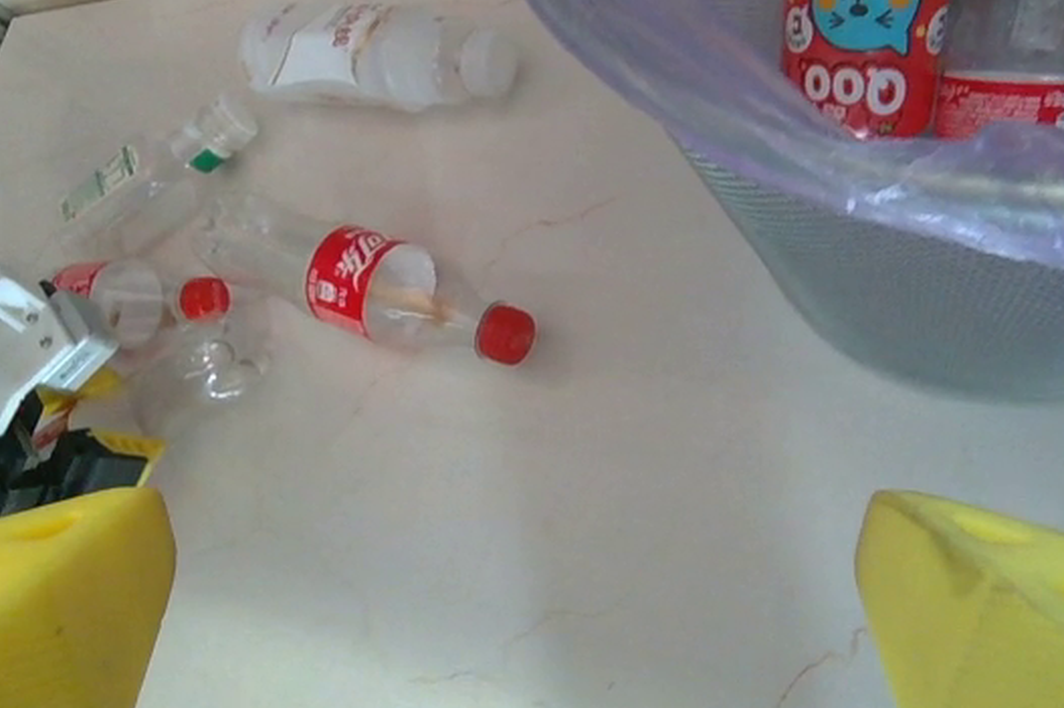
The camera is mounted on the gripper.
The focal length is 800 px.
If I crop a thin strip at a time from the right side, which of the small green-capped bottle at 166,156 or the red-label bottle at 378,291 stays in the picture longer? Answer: The small green-capped bottle
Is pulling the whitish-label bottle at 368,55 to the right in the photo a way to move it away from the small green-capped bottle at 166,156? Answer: Yes
